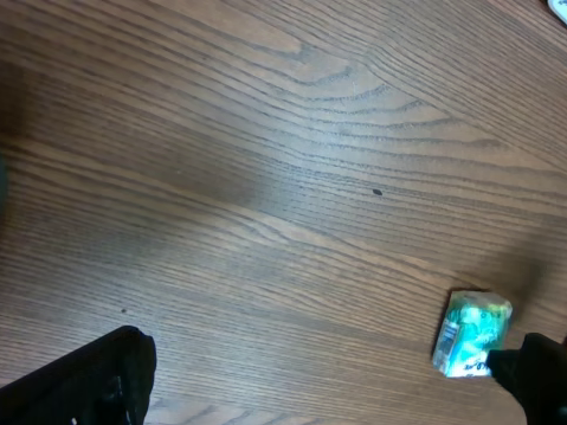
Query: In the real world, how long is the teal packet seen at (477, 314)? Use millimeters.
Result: About 77 millimeters.
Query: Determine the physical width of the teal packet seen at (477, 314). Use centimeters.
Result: About 5.3 centimeters.
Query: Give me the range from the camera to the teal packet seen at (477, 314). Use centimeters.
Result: About 32.3 centimeters.
